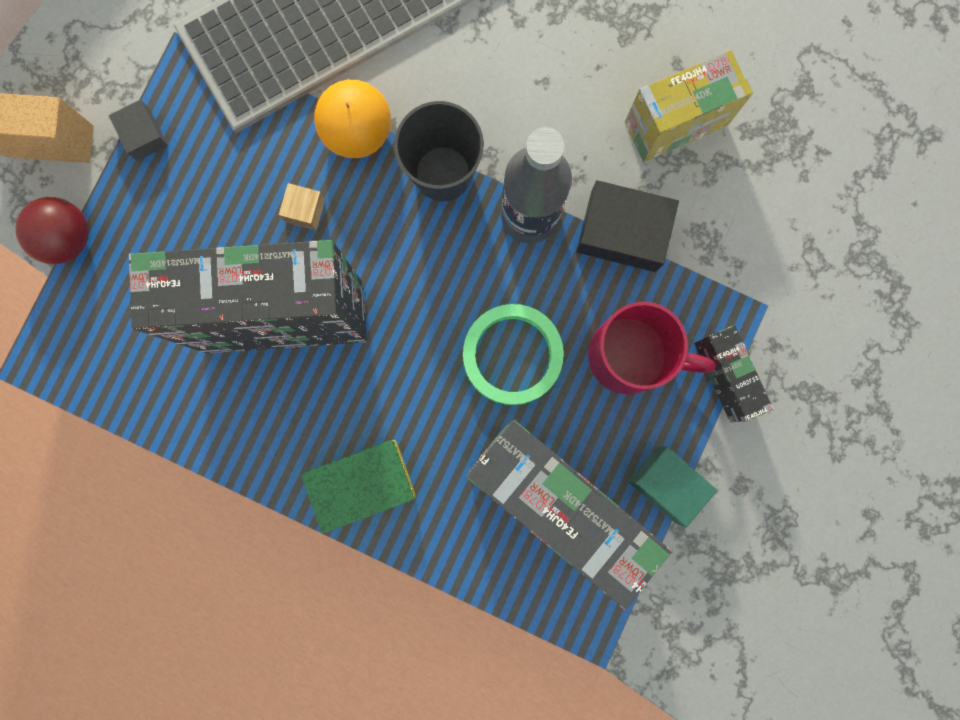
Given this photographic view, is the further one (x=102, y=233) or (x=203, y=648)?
(x=203, y=648)

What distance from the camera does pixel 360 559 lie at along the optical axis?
158.6cm

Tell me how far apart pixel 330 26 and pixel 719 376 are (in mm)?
530

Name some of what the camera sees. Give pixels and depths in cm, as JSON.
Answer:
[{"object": "ball", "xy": [52, 230], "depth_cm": 92.4}, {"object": "block", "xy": [138, 130], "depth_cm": 96.9}]

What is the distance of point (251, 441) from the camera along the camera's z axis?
97.0cm

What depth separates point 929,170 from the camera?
0.994 meters

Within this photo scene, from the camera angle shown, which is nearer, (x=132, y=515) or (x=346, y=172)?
(x=346, y=172)

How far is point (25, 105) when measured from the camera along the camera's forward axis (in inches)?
36.00

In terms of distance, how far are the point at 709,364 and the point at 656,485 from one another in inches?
4.91

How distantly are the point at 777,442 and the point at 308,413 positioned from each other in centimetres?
47.4

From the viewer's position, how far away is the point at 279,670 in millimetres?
1571

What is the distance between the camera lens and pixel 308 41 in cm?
98.8

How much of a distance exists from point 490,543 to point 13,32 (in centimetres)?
78.3

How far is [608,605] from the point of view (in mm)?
956

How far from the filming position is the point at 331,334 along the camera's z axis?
0.894 m

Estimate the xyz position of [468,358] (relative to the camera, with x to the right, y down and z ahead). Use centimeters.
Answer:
(-1.1, -0.1, 95.3)

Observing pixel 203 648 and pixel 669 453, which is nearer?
pixel 669 453

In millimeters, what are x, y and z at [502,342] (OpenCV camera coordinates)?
(23, -18, 978)
